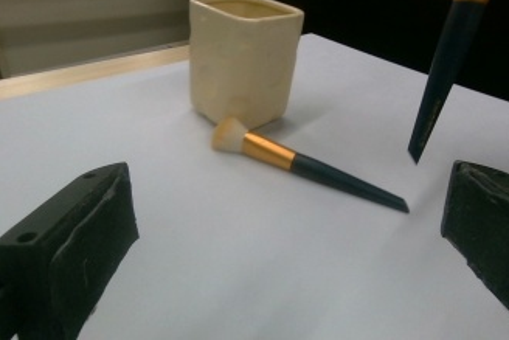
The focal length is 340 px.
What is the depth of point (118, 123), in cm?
31.9
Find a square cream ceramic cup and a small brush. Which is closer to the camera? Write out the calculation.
Square cream ceramic cup: at (247, 25), depth ≈ 25.9 cm
Small brush: at (233, 140), depth ≈ 29.1 cm
Comparison: 25.9 < 29.1
Answer: square cream ceramic cup
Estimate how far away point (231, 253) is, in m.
0.212
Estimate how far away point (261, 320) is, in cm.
18.0
